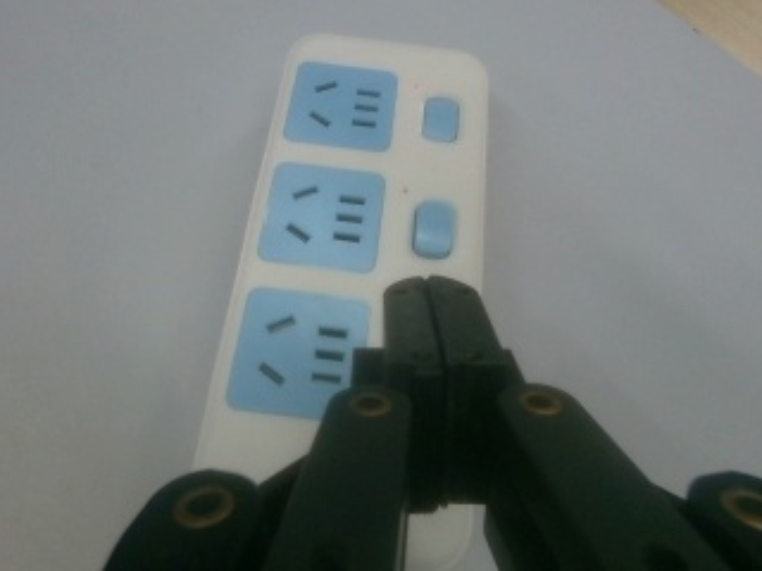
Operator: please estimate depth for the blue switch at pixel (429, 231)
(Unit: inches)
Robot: 6.1 in
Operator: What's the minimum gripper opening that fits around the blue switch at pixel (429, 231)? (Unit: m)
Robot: 0.012 m
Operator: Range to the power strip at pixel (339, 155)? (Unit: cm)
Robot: 16.5 cm
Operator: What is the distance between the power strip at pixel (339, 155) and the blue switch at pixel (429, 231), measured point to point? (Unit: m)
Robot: 0.039 m
